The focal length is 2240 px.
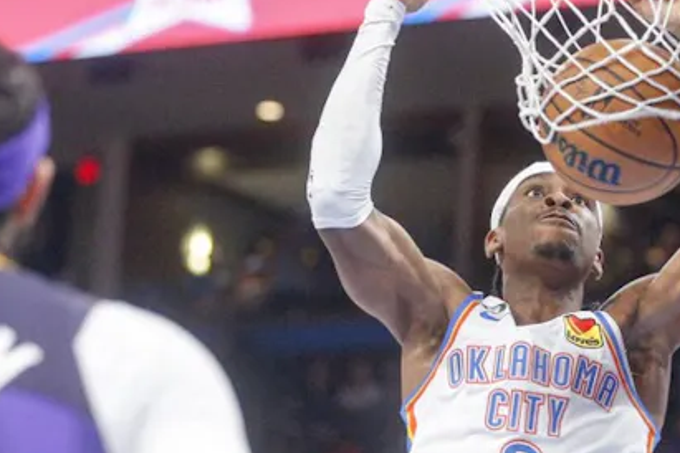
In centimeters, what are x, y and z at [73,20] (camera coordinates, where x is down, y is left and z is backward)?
(-153, 199, -1684)

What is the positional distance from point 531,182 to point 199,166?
18.0 metres

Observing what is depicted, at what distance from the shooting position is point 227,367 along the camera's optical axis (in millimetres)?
19859

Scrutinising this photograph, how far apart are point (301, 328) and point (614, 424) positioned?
15.5 meters

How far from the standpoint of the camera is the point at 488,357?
5467mm

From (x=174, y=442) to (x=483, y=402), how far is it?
2944 millimetres

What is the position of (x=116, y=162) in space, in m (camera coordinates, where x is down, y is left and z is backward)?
(-0.65, 2.30, -23.16)

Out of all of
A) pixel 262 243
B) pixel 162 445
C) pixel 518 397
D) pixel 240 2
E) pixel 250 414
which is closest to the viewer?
pixel 162 445

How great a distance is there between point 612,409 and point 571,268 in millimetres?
411

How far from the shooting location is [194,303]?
21.4 m

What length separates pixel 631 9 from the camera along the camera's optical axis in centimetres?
581

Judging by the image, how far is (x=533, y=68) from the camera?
19.1 ft

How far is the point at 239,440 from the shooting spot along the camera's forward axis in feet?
8.34

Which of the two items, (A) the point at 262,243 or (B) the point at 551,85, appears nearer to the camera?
(B) the point at 551,85

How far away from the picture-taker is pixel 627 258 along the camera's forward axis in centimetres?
1951

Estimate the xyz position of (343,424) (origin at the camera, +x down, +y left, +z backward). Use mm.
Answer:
(1710, -28, -19309)

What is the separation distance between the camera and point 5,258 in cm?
270

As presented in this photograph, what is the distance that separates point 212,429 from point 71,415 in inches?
6.4

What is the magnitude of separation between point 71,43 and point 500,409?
11799 millimetres

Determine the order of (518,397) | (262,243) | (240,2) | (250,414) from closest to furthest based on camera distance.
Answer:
(518,397) < (240,2) < (250,414) < (262,243)

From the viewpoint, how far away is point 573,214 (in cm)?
567

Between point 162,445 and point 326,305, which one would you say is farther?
point 326,305

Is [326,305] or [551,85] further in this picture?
[326,305]
